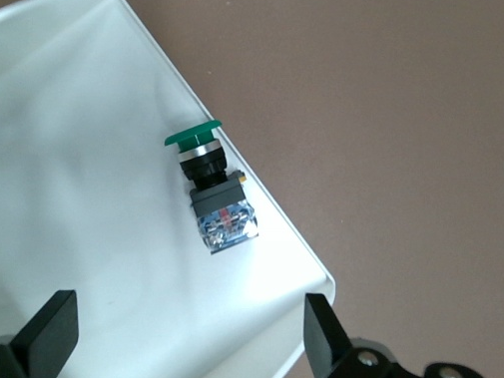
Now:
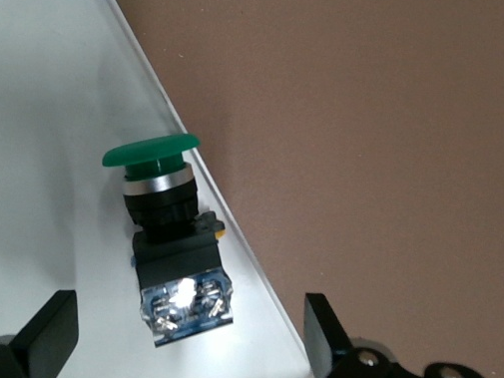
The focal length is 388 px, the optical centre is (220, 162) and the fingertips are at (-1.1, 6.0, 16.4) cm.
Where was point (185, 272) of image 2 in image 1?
[223, 205]
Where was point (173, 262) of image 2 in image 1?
[215, 200]
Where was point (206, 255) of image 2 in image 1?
[235, 193]
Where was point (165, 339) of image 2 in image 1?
[216, 249]
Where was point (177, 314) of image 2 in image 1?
[222, 232]
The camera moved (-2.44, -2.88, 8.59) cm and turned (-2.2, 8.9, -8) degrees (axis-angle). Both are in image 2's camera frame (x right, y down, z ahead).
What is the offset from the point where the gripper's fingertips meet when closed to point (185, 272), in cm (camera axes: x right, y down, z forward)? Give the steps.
In image 1: (223, 205)
Lens distortion: small
Corrected for the turn = (223, 205) rotated by (2.2, -8.9, 8) degrees = (158, 186)
Parallax in y = 186 - 272 = -86 px
Pixels from centre = 186 - 162 = 24 px
Depth = (focal length * move down - pixels from centre * move ahead) / parallax = (388 * (-2.88) - 24 * 8.59) / (-86) = (-1117.44 - 206.16) / (-86) = -1323.6 / (-86) = 15.4 cm
Right of the camera = (x - centre x) * depth / focal length = (185 - 220) * 15.4 / 388 = -1.4 cm
Down from the camera = (y - centre y) * depth / focal length = (272 - 162) * 15.4 / 388 = 4.4 cm
Offset = (right, down, depth) - fingertips = (-1.4, 4.4, 15.4) - (-1.1, 6.0, 16.4) = (-0.3, -1.6, -1.0) cm
Would the fingertips close on that exact spot? maybe
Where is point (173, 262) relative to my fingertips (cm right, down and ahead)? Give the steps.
In image 1: (215, 200)
Lens distortion: small
Corrected for the turn = (215, 200) rotated by (2.2, -8.9, 8) degrees = (150, 180)
Parallax in y = 180 - 262 = -82 px
Pixels from centre = 180 - 162 = 18 px
Depth = (focal length * move down - pixels from centre * move ahead) / parallax = (388 * (-2.88) - 18 * 8.59) / (-82) = (-1117.44 - 154.62) / (-82) = -1272.06 / (-82) = 15.5 cm
Right of the camera = (x - centre x) * depth / focal length = (173 - 220) * 15.5 / 388 = -1.9 cm
Down from the camera = (y - centre y) * depth / focal length = (262 - 162) * 15.5 / 388 = 4.0 cm
Offset = (right, down, depth) - fingertips = (-1.9, 4.0, 15.5) - (-1.1, 6.0, 16.4) = (-0.8, -2.0, -0.9) cm
Would the fingertips close on that exact spot? no
